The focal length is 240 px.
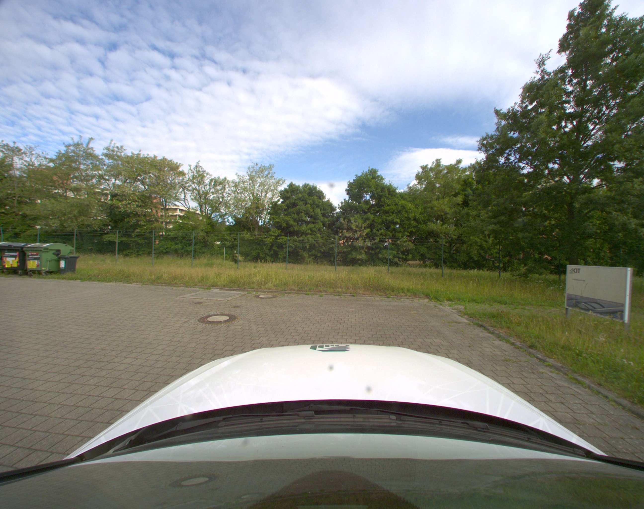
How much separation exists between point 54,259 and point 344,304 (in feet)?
42.2

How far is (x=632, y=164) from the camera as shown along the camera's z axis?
8.93 m

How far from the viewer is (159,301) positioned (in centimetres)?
660

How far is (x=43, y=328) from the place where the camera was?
4.35 meters

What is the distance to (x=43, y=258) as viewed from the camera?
10151mm

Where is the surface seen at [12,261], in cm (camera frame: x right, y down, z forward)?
(-1366, 35, 1049)

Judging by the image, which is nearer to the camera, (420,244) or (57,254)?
(57,254)

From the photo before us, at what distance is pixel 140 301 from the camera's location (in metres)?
6.49

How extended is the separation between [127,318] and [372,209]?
24463 mm

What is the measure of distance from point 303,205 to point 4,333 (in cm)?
2391

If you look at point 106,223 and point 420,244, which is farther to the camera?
point 106,223

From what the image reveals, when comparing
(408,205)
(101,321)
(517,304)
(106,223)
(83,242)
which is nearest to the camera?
(101,321)

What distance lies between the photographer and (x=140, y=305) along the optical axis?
6.18 m

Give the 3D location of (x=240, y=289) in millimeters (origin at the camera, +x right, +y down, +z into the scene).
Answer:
(-3139, 1314, 8765)

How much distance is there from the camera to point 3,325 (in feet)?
14.4

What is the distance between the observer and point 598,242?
37.8ft

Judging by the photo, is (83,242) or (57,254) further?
(83,242)

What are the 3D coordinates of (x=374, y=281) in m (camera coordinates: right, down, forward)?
(1.85, 1.07, 9.23)

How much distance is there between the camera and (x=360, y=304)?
7.09 metres

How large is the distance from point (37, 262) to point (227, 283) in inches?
337

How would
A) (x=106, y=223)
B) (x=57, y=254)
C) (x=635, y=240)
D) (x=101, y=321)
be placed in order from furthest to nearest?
1. (x=106, y=223)
2. (x=57, y=254)
3. (x=635, y=240)
4. (x=101, y=321)

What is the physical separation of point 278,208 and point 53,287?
1976 cm

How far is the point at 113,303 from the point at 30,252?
8.45 meters
